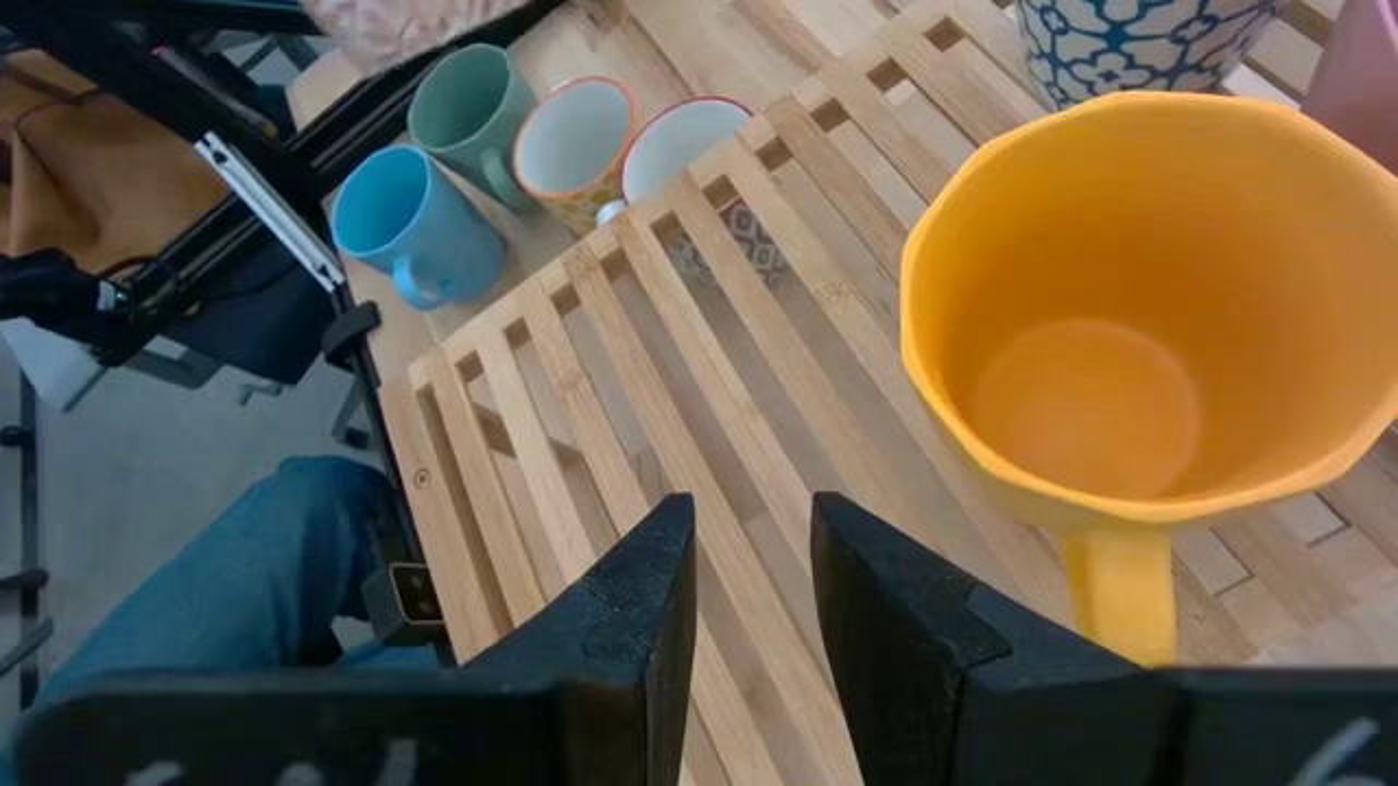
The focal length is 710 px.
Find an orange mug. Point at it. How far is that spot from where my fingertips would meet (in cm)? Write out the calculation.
Where the fingertips would meet: at (762, 518), depth: about 10.9 cm
Orange mug: at (1115, 348), depth: about 20.9 cm
Ahead = object depth - fingertip depth = 20.9 - 10.9 = 10.0 cm
Right of the fingertips: about 11.6 cm
Down from the fingertips: about -3.3 cm
Total distance = sqrt(ahead^2 + right^2 + down^2) = sqrt(10.0^2 + 11.6^2 + (-3.3)^2) = 15.7 cm
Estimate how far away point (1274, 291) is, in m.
0.152
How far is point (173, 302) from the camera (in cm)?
69.0
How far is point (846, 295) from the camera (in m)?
0.261
